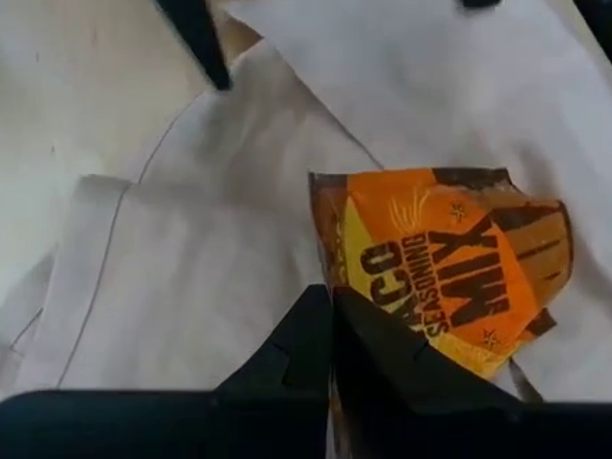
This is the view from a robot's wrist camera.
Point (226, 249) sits 143 mm from the camera.
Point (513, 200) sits 159 mm from the camera.
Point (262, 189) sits 174 mm from the camera.
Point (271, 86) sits 185 mm from the camera.
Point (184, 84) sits 193 mm from the camera.
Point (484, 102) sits 202 mm from the camera.
